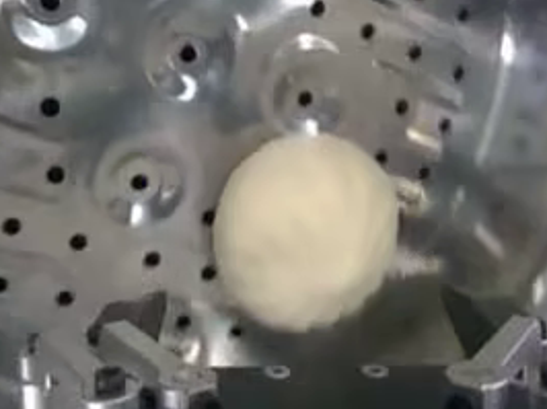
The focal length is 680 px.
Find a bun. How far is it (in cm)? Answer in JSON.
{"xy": [309, 231], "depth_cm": 23.9}
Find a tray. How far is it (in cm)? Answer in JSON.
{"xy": [29, 5], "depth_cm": 22.1}
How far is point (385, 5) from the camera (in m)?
0.27
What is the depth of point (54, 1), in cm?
22.4
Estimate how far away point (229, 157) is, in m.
0.26
